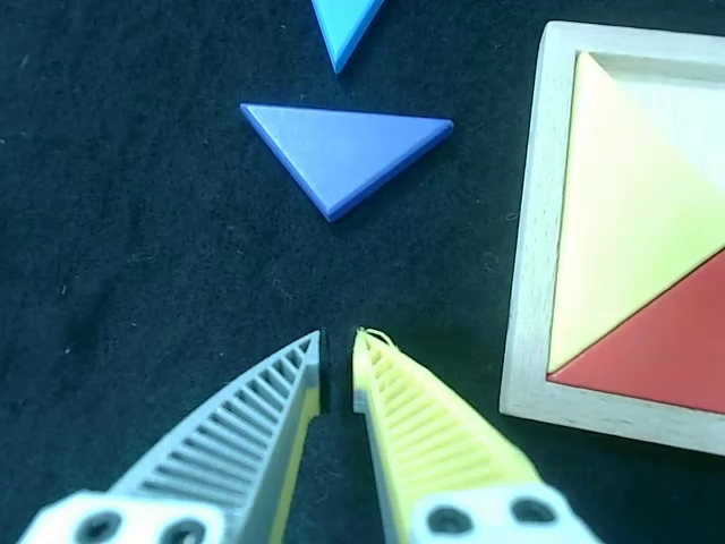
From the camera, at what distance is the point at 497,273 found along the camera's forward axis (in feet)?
0.487

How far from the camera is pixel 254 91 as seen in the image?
0.554 ft

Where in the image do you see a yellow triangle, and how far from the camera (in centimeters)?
(633,215), 14.5 centimeters

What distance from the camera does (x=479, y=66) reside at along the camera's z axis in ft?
0.537

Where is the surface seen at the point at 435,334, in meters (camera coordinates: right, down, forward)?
(0.024, 0.020, 0.146)

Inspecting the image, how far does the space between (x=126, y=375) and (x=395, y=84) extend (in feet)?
0.398

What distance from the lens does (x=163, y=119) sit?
0.170 m

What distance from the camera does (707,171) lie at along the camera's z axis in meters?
0.150

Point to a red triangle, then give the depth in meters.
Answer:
(668, 340), 0.137 meters

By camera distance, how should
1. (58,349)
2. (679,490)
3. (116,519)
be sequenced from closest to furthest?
1. (116,519)
2. (679,490)
3. (58,349)

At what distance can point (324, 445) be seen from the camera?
0.466ft

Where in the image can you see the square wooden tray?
[528,285]

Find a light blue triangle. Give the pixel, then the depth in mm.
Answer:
(343, 24), 164 mm

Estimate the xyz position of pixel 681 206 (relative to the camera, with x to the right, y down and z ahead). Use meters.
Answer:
(0.092, -0.016, 0.144)

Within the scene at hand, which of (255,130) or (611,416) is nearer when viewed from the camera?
(611,416)

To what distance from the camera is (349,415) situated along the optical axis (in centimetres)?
14.3

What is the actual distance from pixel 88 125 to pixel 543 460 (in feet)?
0.566

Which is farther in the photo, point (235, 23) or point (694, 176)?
point (235, 23)

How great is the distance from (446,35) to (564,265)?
0.272ft

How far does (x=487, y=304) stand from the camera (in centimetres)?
14.7

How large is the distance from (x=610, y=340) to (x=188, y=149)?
137 millimetres

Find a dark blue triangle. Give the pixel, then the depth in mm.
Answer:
(346,153), 152 mm
